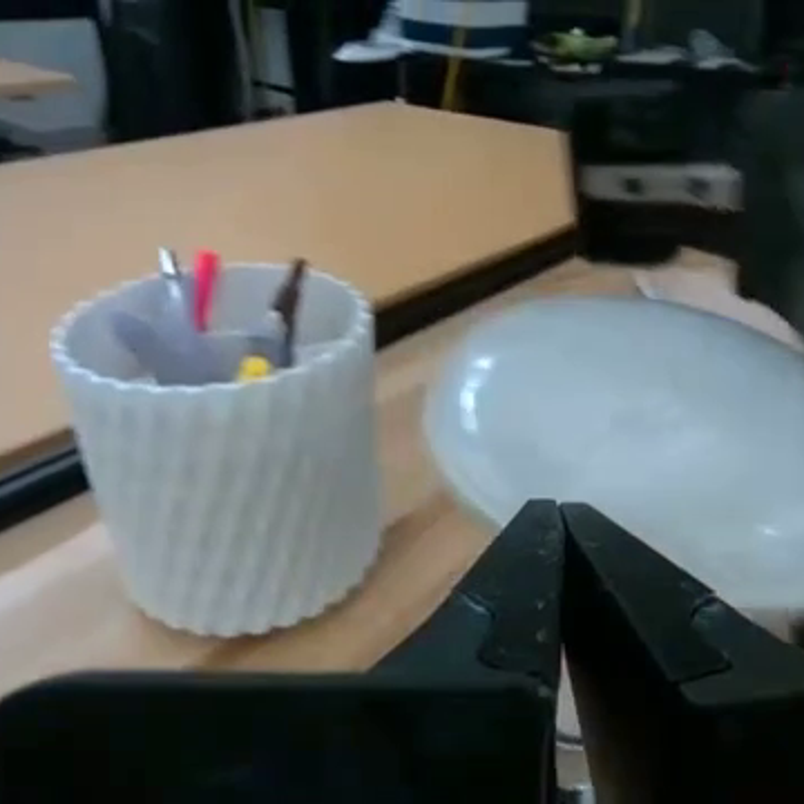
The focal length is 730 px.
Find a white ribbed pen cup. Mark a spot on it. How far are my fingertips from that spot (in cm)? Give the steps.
Where the fingertips would meet: at (540, 535), depth ~ 11.0 cm
White ribbed pen cup: at (231, 465), depth ~ 24.8 cm
Ahead = object depth - fingertip depth = 24.8 - 11.0 = 13.8 cm
Right of the fingertips ~ -9.3 cm
Down from the fingertips ~ 0.0 cm
Straight-line distance = sqrt(ahead**2 + right**2 + down**2) = sqrt(13.8**2 + (-9.3)**2 + 0.0**2) = 16.6 cm
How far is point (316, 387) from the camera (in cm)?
25.1
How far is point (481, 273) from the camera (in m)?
0.630
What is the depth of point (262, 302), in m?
0.322
